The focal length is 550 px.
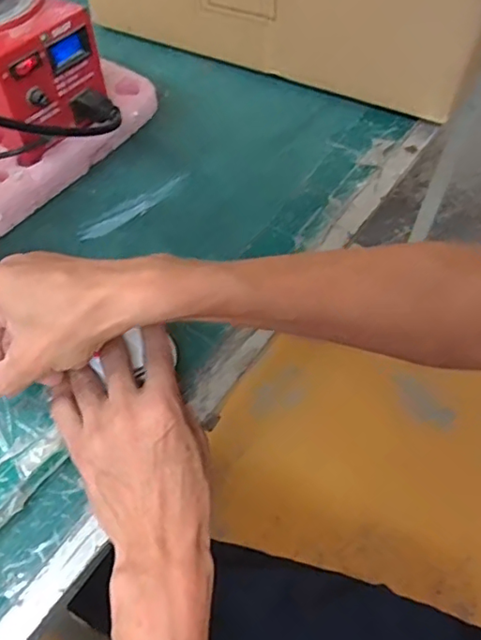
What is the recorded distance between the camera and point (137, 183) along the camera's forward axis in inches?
21.03

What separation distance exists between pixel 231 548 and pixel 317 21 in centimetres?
53.5

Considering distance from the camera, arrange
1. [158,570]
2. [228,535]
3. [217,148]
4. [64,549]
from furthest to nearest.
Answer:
[228,535] → [217,148] → [64,549] → [158,570]

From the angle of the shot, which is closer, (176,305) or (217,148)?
(176,305)

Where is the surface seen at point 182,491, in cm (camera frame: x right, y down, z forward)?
(-3.5, 10.1, 32.6)

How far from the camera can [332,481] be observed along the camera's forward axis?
1092 millimetres

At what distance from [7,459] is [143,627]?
139 millimetres

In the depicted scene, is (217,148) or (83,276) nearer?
(83,276)

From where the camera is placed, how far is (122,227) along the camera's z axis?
1.629ft

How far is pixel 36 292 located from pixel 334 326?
0.175 metres

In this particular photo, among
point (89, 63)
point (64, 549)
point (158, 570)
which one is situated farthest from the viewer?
point (89, 63)

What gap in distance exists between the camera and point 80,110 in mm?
502

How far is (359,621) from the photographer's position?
49.6 centimetres

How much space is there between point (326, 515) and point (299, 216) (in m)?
0.739

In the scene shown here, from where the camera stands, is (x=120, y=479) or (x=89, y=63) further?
(x=89, y=63)

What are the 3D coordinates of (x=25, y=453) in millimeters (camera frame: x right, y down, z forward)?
(-144, 90, 360)

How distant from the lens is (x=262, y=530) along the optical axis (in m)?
1.063

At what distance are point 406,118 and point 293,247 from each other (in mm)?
202

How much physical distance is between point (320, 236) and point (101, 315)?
24.9 cm

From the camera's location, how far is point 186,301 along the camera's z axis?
1.019ft

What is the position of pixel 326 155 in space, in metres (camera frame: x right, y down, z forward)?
(0.084, -0.165, 0.559)

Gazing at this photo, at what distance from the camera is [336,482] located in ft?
3.580

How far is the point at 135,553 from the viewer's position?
31.7 centimetres
